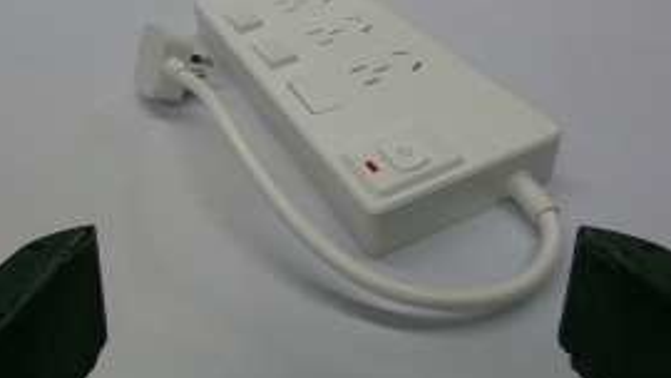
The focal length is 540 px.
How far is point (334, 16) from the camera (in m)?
0.290
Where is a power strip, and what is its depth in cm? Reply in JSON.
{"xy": [408, 138], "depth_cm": 20.9}
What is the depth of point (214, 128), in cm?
27.4
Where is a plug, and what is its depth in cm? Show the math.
Position in the image: (165, 46)
Edges: (156, 98), (182, 36)
Span in the image = √((182 - 156)² + (98 - 36)²) = 67 px
Physical span ≈ 3.4 cm
Depth = focal length × physical span / span in the image = 540 × 3.4 / 67 = 27.4 cm
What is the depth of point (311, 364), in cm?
17.7
